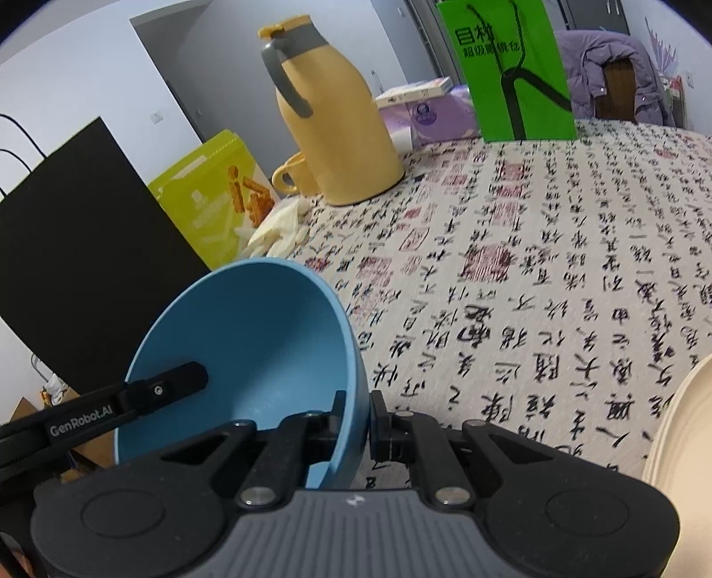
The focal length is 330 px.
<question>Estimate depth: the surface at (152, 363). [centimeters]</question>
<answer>16.5 centimeters from the camera.</answer>
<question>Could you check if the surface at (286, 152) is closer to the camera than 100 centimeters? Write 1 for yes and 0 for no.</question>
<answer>0</answer>
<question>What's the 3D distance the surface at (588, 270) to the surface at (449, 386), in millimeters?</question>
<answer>I get 169 millimeters.</answer>
